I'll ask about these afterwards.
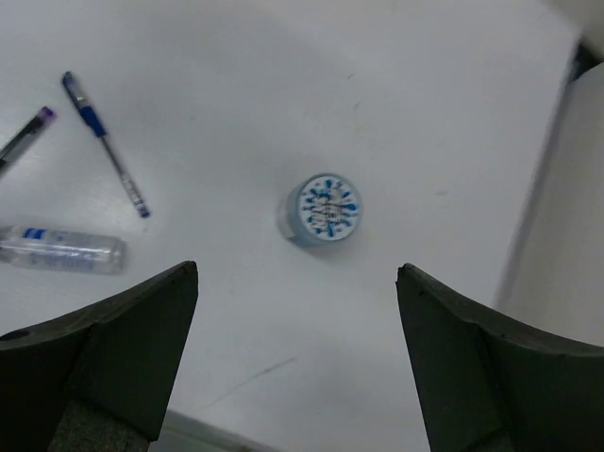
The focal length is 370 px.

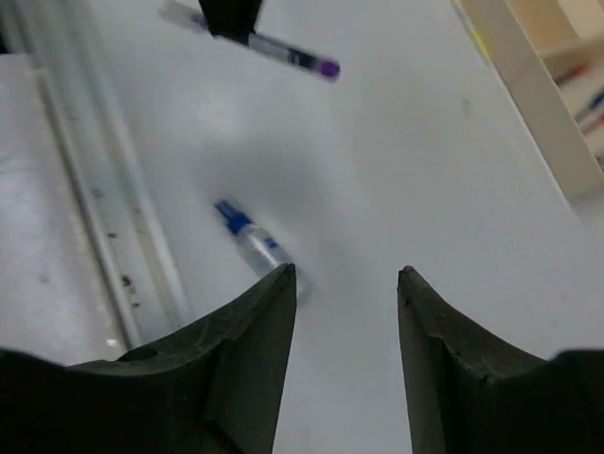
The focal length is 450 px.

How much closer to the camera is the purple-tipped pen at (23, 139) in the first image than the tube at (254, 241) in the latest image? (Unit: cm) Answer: 11.7 cm.
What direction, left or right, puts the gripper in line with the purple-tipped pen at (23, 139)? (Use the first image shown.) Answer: Left.
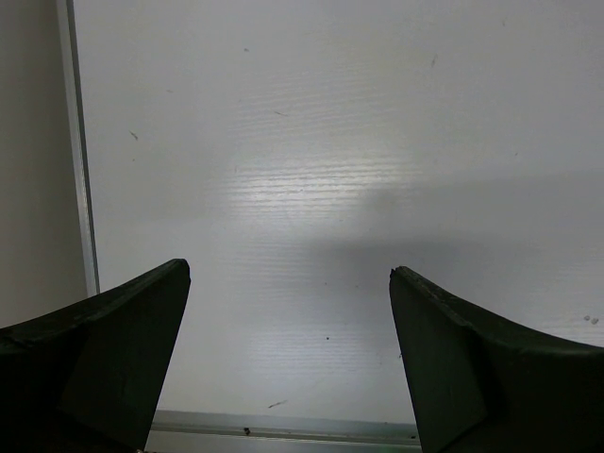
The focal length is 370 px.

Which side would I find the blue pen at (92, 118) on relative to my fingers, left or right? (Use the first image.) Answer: Left.
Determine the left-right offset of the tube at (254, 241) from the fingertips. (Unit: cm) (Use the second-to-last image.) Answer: Left 10.2 cm.
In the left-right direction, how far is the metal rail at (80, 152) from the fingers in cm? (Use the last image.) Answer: Left 19.4 cm.
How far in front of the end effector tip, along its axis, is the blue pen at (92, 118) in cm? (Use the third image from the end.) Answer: 20.9 cm.
